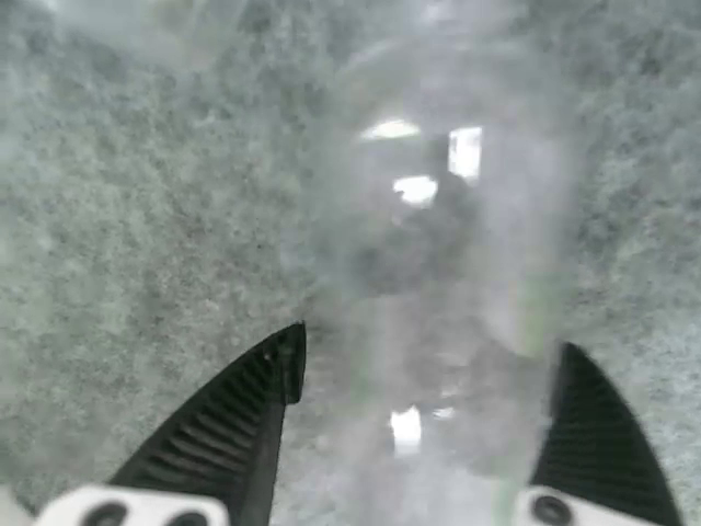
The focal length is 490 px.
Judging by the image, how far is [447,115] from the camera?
0.102m

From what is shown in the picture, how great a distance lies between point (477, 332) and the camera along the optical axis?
0.408 feet

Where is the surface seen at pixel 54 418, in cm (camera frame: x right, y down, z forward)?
(-8.9, 4.5, 14.4)

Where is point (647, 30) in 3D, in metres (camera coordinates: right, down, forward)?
(0.054, -0.044, 0.093)

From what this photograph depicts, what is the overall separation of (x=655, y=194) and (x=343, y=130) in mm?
68

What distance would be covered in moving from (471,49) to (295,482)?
12.8 centimetres

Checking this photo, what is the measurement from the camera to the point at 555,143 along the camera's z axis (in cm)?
10.3

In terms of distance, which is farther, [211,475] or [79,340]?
[79,340]

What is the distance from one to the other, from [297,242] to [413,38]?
5.0 centimetres

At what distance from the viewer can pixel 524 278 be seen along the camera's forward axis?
0.117m

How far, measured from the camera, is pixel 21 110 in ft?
0.347

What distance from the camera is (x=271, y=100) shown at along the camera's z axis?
0.336 ft

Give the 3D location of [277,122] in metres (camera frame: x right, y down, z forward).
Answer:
(-0.017, -0.030, 0.104)

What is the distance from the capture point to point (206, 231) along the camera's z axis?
0.380 ft

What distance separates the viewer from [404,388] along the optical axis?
5.24 inches

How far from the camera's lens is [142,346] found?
0.431 feet

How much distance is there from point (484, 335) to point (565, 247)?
0.096 ft

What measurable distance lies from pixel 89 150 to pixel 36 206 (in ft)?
0.067

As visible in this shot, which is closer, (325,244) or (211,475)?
(211,475)

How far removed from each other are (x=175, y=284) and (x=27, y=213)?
37mm
